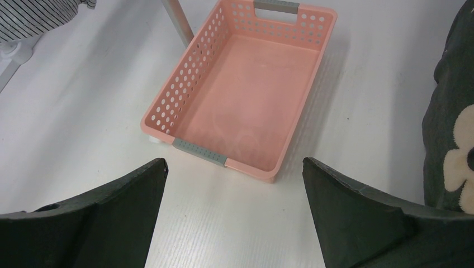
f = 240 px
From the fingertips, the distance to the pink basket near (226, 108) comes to 28.8 cm.
